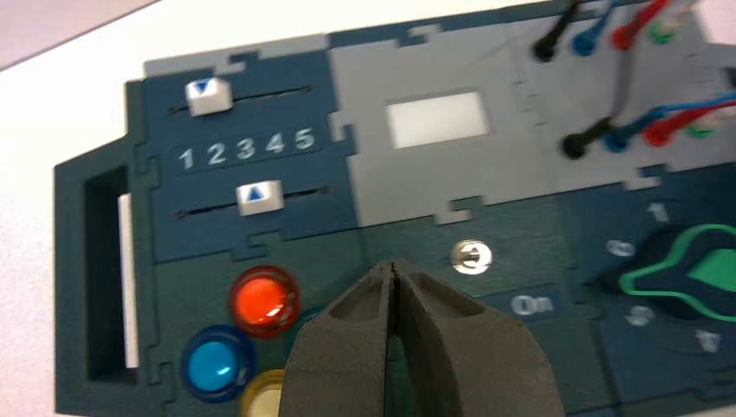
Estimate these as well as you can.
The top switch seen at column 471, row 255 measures 2.0 centimetres across.
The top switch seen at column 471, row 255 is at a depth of 17.9 centimetres.
